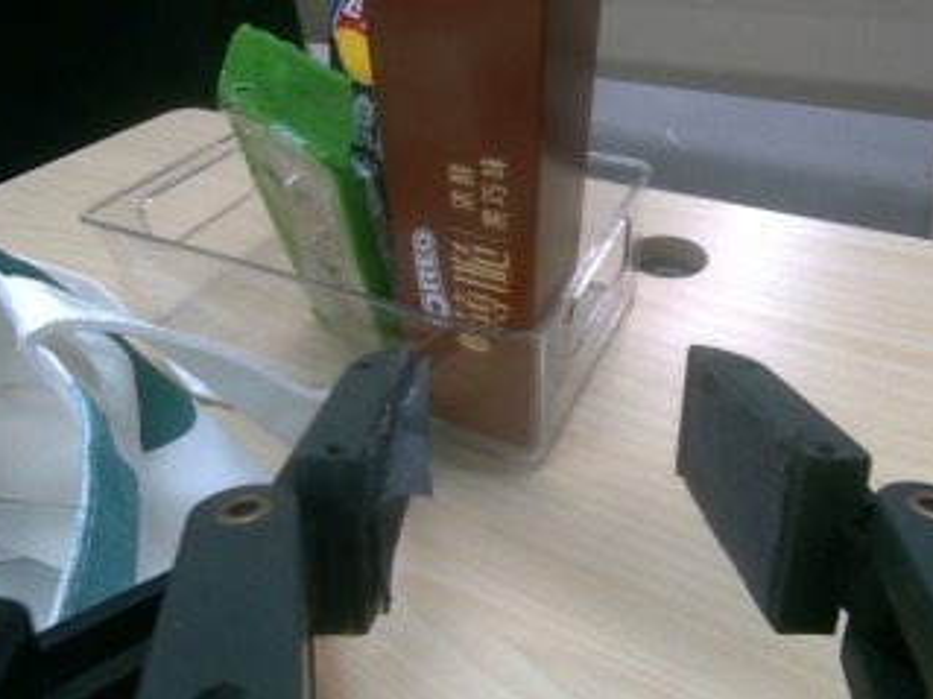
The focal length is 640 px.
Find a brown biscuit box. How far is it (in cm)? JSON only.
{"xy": [481, 65], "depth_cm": 17.1}
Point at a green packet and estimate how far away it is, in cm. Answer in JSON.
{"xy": [282, 95], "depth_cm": 23.7}
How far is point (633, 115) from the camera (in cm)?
220.1
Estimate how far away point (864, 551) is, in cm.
6.8
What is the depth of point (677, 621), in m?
0.227
